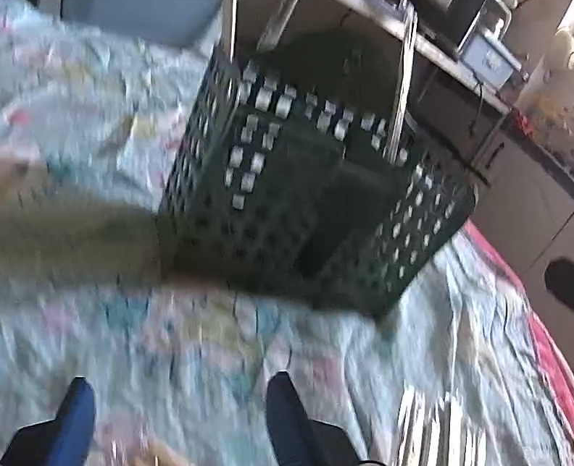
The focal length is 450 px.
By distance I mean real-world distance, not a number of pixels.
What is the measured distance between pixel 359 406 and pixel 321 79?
0.644 ft

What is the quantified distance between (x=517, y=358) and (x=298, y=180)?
34.0cm

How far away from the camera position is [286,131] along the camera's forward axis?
0.209 metres

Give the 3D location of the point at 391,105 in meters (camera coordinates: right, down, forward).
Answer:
(0.075, -0.088, 0.297)

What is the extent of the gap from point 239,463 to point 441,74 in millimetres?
1846

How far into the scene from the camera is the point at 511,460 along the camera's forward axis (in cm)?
27.9

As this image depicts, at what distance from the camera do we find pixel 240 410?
0.199m

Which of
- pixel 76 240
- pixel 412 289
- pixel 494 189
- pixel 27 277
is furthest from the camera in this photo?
pixel 494 189

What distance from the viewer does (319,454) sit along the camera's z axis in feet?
0.267

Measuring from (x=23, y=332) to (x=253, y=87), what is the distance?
188mm

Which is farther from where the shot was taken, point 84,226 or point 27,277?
point 84,226

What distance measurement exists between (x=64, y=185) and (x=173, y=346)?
0.415ft

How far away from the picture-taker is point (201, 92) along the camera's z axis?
0.802ft

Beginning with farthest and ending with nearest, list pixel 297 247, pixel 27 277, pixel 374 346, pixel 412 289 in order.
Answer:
pixel 412 289
pixel 374 346
pixel 297 247
pixel 27 277

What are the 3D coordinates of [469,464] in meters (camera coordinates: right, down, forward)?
(0.132, 0.146, 0.254)

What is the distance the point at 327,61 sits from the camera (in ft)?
0.874

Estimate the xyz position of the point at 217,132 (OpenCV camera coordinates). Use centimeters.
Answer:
(-3.1, -4.7, 20.4)

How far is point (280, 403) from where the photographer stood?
0.106 meters

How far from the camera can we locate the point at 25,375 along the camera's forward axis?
152 mm

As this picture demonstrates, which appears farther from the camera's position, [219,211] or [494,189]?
[494,189]

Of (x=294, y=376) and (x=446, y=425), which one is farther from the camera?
(x=446, y=425)

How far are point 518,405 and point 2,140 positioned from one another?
47.3 centimetres

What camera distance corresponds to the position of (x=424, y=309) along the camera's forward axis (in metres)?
0.364
